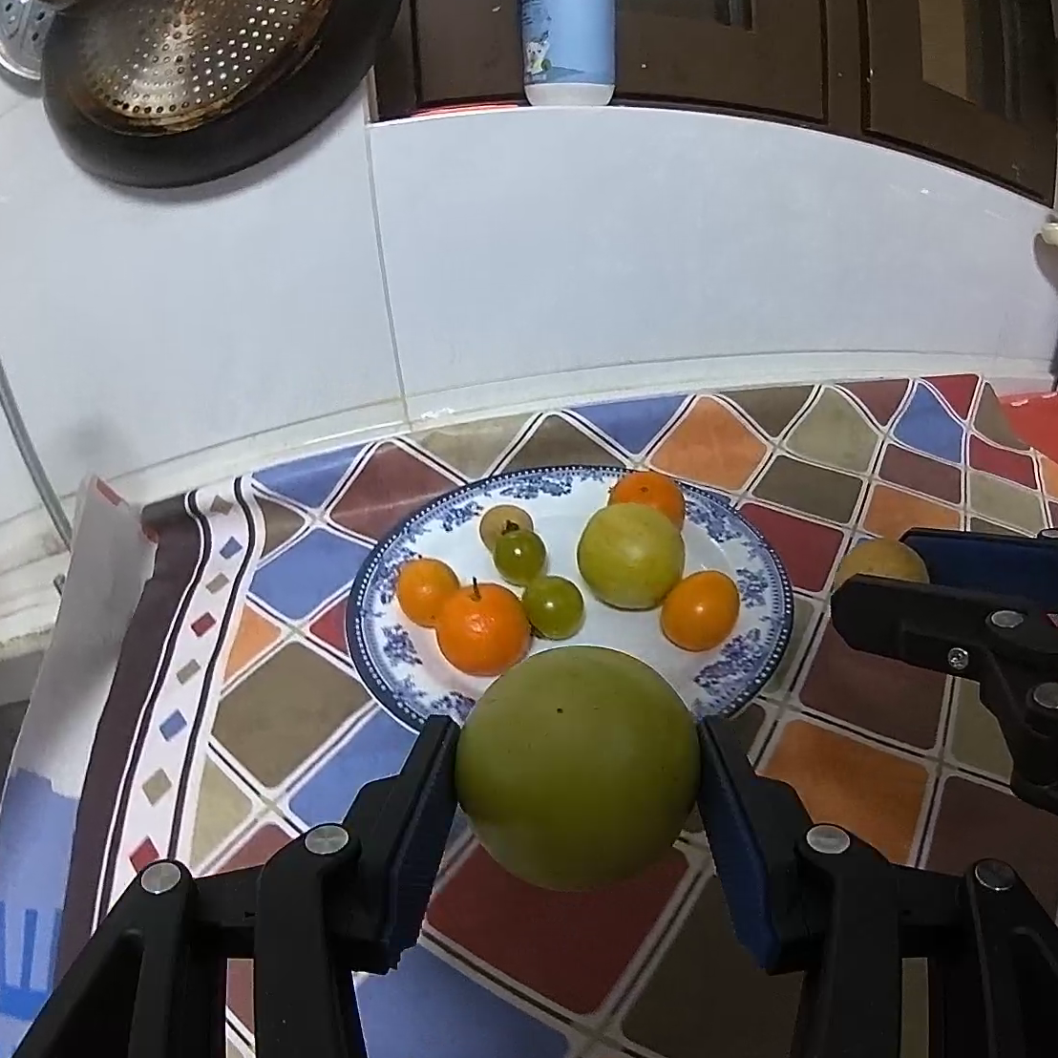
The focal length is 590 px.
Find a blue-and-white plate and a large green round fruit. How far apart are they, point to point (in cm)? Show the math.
Blue-and-white plate: at (399, 661), depth ≈ 25.2 cm
Large green round fruit: at (580, 751), depth ≈ 9.6 cm
Difference in the image plane ≈ 8.0 cm
Depth difference = 25.2 - 9.6 = 15.6 cm
Total distance = sqrt(difference in the image plane^2 + depth difference^2) = sqrt(8.0^2 + 15.6^2) = 17.5 cm
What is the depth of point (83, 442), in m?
0.301
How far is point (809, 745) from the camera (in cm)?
22.1
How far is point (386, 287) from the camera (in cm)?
31.9
